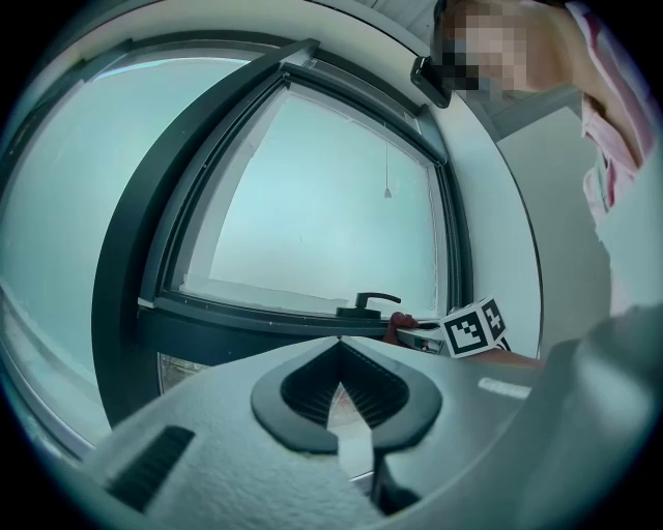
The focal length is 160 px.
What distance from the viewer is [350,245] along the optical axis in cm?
40.8

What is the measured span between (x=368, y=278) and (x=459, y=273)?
38.3 cm

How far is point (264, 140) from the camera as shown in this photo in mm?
348

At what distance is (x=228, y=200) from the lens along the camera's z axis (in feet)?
0.97

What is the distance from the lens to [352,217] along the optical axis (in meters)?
0.42

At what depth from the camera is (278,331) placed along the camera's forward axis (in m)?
0.23

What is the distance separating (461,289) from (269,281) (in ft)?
2.06

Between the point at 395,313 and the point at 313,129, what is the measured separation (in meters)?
0.59

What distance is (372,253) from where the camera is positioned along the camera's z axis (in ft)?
1.43

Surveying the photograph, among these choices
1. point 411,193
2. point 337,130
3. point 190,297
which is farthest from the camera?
point 411,193

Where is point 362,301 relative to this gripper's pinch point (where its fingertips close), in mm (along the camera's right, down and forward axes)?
(57, 38, 250)

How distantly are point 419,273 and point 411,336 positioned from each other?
1.013 feet

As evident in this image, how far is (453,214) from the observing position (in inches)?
21.73

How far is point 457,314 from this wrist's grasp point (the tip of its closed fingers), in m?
0.18

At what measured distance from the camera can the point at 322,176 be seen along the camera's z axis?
40.6cm

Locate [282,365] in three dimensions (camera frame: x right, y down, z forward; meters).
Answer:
(-0.027, 0.053, 0.069)

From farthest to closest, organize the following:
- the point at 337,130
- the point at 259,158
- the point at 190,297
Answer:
the point at 337,130
the point at 259,158
the point at 190,297

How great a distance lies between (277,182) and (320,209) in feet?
0.42

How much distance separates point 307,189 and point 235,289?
0.29 metres

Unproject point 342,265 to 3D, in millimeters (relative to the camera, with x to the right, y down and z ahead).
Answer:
(19, 6, 388)

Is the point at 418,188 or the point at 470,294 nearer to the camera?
the point at 470,294

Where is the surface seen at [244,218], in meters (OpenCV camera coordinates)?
(-0.195, -0.097, 0.308)

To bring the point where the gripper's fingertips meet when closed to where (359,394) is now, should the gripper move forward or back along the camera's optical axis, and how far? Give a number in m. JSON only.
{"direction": "back", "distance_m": 0.027}

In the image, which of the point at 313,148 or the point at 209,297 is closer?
the point at 209,297

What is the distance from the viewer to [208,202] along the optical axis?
270 mm

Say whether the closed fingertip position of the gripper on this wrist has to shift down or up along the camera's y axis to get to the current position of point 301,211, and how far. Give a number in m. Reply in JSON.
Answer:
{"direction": "up", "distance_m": 0.179}

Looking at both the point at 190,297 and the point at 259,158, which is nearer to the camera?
the point at 190,297
